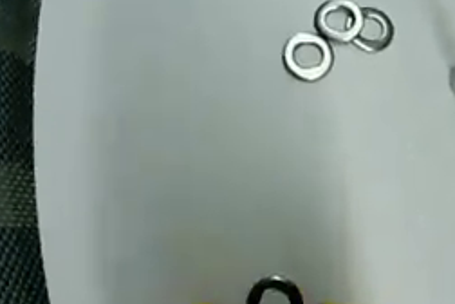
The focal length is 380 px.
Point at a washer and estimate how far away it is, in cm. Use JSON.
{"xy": [306, 38], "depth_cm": 14.4}
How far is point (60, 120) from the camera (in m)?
0.145
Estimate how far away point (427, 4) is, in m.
0.144
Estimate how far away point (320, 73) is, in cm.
14.0
